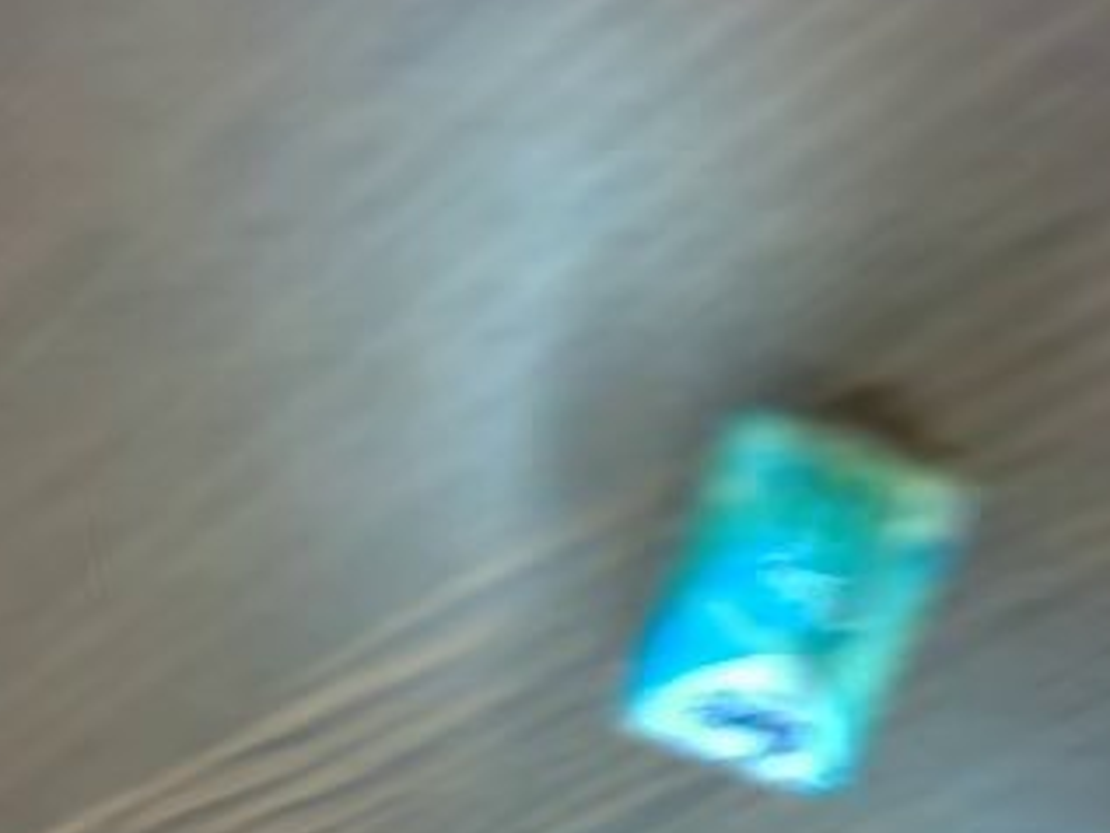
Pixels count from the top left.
Input: What's the physical length of the teal packet at pixel (831, 523) in cm?
Output: 7.2 cm
Input: 10 cm wide hole, the teal packet at pixel (831, 523) pass or not
Output: Yes
